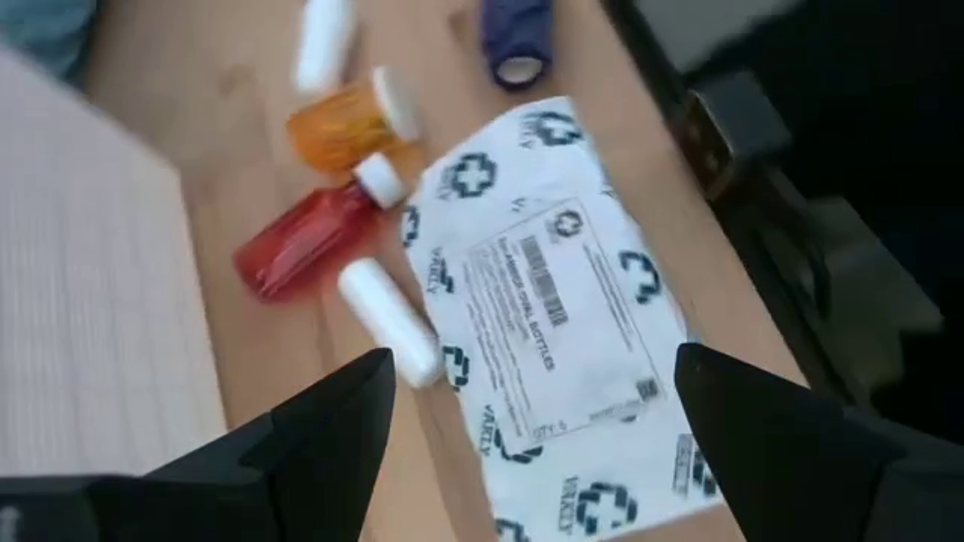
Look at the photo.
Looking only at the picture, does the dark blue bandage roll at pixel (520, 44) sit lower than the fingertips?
nope
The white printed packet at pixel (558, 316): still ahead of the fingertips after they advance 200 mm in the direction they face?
nope
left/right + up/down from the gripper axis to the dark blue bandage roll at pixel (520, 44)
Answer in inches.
right 0.3 in, up 3.3 in
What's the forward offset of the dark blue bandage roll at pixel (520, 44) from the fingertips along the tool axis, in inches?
7.4 in
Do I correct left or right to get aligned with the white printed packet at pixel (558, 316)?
right
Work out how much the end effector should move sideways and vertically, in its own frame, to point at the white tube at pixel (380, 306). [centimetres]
left 6.6 cm, down 4.7 cm
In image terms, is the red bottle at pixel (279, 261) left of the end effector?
yep
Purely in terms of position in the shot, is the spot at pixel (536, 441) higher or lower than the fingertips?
lower
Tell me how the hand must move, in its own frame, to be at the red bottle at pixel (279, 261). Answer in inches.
left 5.0 in, down 1.2 in, forward 6.4 in
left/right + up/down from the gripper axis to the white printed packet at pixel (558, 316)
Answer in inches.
right 0.8 in, down 1.3 in
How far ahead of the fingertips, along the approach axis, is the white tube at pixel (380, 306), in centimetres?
13.9 cm
